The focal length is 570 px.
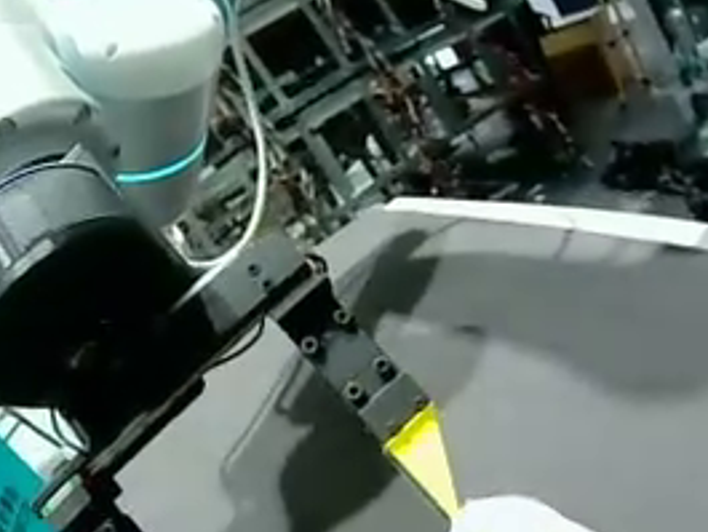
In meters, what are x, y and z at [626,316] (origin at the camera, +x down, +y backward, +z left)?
(0.028, -0.342, -0.179)

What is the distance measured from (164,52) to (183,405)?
0.611 feet

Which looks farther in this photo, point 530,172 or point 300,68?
point 530,172

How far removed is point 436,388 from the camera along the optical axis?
0.392m

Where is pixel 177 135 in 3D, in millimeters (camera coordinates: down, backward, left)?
(-79, -316, 102)

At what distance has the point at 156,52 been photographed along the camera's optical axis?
271 millimetres

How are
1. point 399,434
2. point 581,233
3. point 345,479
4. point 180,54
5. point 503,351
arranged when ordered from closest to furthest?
point 399,434 < point 180,54 < point 345,479 < point 503,351 < point 581,233

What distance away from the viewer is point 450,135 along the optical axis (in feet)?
8.696

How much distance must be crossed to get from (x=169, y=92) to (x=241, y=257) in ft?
0.503

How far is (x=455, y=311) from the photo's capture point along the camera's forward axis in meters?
0.478

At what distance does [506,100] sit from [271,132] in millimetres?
1192

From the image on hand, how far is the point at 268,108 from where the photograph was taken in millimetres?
2295

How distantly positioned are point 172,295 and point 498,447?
21.5 cm

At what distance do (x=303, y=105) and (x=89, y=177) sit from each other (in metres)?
2.268

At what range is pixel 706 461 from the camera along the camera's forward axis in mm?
213

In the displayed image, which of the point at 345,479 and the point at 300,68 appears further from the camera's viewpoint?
the point at 300,68

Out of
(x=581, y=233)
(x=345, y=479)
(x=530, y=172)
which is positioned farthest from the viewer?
(x=530, y=172)

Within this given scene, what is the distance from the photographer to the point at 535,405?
0.319 m

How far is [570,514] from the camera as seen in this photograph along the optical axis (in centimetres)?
23.4

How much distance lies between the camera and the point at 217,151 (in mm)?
2205

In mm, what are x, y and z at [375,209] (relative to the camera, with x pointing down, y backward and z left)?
(-96, -962, -36)

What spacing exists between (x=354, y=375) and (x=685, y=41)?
7.142 ft

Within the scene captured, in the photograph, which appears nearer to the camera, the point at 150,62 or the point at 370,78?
the point at 150,62
